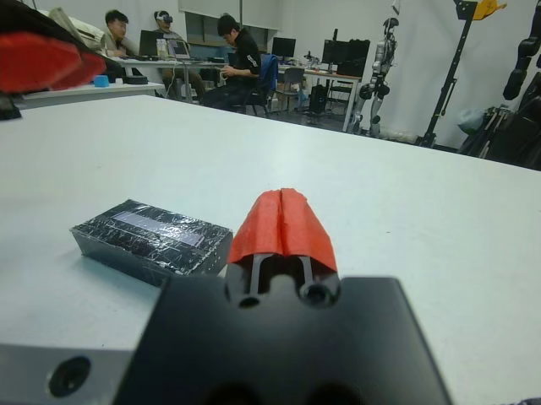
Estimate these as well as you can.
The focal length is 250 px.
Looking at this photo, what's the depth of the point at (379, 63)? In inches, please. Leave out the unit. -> 112.2
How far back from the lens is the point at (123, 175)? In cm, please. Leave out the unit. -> 34.5
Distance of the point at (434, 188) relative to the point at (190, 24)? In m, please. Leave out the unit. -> 3.983
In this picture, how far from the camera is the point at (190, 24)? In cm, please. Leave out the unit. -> 321.9
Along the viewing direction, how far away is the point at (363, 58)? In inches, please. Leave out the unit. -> 123.4
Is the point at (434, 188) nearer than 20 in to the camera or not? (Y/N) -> Y
